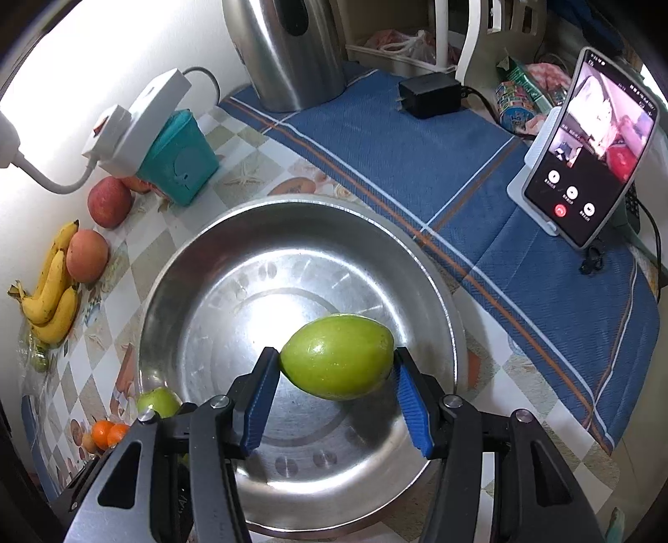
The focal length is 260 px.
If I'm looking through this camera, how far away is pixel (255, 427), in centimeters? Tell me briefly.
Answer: Pixel (255, 427) appears at a camera distance of 7.5cm.
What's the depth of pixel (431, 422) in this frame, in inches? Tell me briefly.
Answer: Pixel (431, 422) appears at a camera distance of 2.6in.
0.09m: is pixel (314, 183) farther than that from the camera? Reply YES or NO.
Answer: YES
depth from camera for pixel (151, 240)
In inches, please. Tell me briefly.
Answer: Pixel (151, 240) has a depth from the camera of 9.3in.
